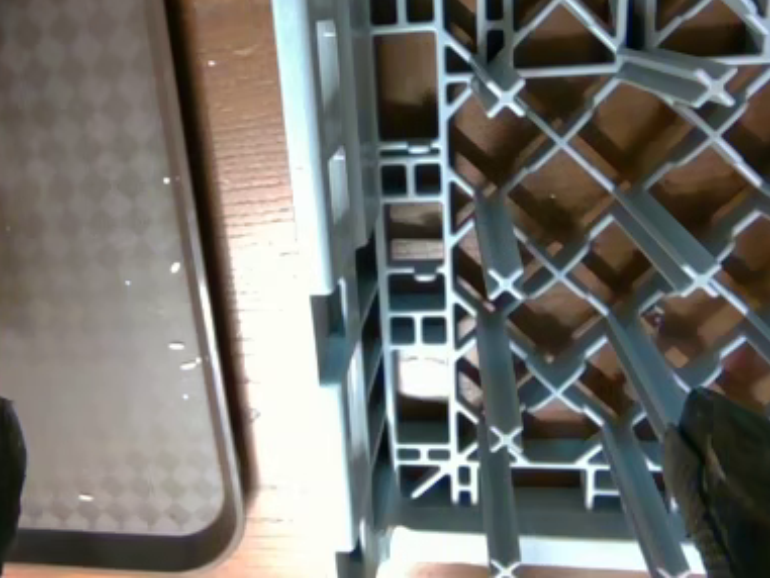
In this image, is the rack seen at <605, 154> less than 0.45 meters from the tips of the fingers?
yes
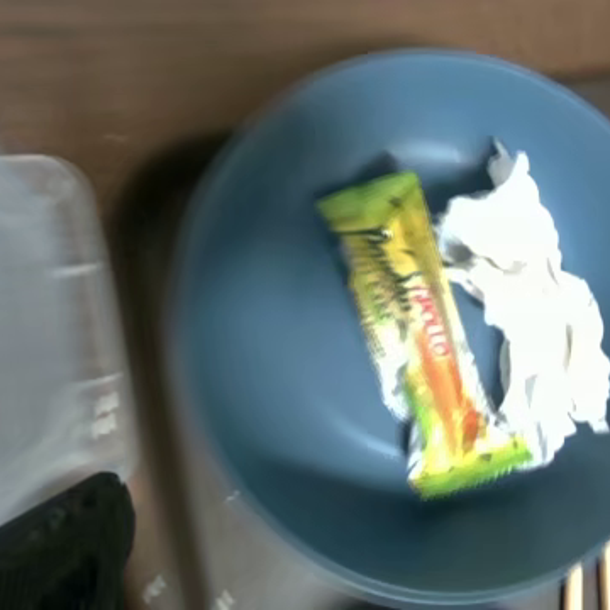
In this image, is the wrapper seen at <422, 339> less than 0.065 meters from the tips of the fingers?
no
